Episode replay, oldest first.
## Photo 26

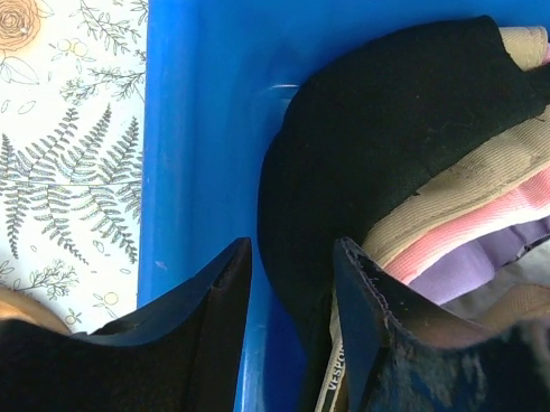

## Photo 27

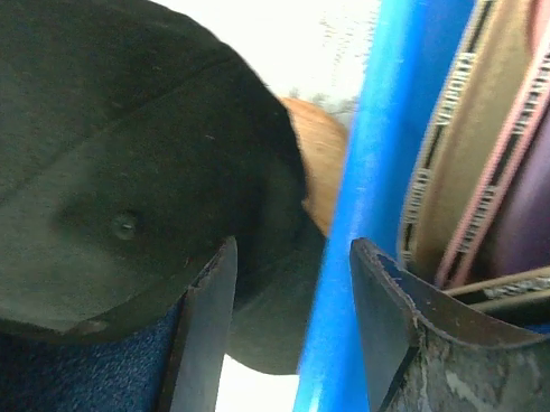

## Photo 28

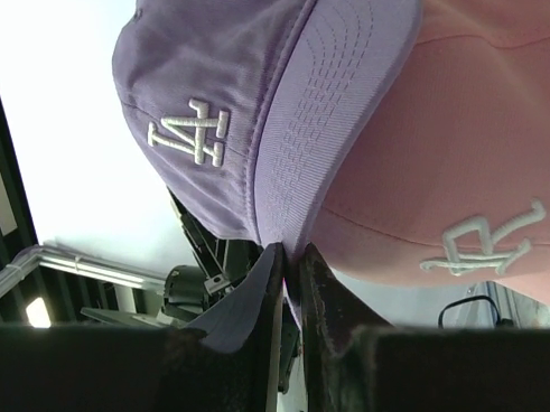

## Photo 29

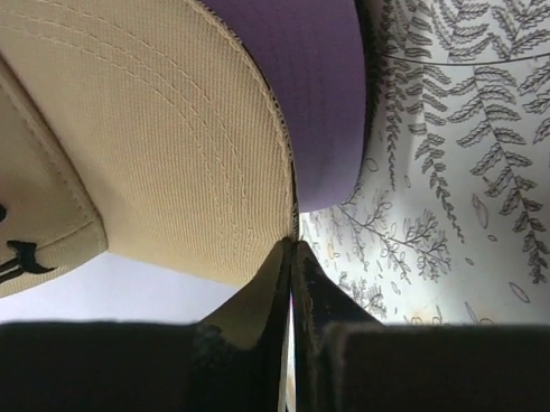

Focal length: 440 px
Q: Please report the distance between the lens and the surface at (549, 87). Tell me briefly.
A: The camera is 88 mm from the surface at (549, 87).
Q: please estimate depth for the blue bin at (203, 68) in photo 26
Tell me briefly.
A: Close to 171 mm.
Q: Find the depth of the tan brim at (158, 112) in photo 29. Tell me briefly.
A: Maybe 169 mm.
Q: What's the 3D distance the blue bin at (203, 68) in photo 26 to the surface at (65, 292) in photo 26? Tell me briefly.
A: approx 183 mm
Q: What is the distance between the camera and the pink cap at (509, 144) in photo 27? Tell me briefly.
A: That's 116 mm.
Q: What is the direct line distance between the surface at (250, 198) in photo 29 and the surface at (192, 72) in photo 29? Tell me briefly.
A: That's roughly 50 mm.
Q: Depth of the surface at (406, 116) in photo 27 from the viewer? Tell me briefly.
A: About 155 mm.
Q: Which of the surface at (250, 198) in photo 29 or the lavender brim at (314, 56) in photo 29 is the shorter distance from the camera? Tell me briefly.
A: Going with the lavender brim at (314, 56) in photo 29.
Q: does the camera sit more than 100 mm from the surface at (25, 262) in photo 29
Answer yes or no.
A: Yes.
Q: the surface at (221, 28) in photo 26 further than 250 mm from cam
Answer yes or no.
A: No.
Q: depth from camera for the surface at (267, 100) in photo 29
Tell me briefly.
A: Its depth is about 135 mm.
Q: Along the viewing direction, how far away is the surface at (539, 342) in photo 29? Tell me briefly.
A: Its depth is about 33 mm.
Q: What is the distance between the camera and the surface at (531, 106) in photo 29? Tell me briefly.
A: It's about 93 mm away.
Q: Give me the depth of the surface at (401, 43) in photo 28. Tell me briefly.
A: That's 134 mm.
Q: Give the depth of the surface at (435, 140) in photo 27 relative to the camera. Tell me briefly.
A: Approximately 132 mm.
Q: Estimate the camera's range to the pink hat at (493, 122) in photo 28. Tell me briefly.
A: 161 mm from the camera.
